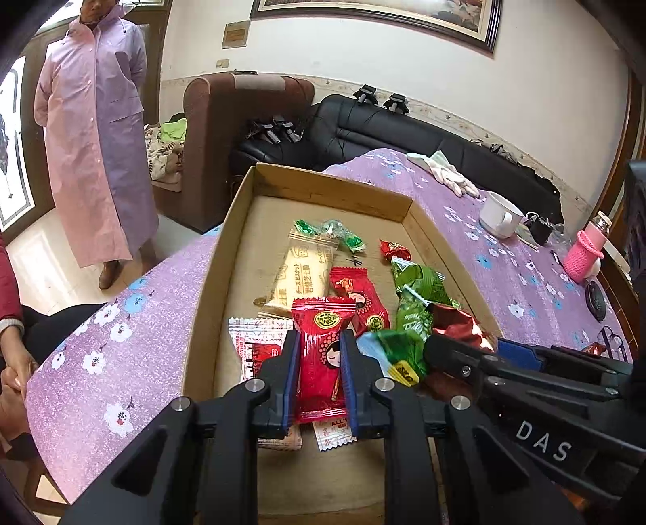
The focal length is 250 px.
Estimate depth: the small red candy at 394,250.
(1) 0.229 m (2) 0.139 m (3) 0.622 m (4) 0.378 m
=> (1) 0.229 m
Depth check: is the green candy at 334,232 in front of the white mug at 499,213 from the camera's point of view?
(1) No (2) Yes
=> (2) Yes
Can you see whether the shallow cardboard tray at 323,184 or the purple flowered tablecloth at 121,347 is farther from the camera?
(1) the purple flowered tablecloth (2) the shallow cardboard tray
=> (2) the shallow cardboard tray
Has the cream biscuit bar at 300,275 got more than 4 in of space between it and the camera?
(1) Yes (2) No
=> (1) Yes
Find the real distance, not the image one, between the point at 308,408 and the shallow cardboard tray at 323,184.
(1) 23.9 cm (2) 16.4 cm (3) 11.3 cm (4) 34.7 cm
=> (1) 23.9 cm
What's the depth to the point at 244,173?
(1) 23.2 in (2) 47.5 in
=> (2) 47.5 in
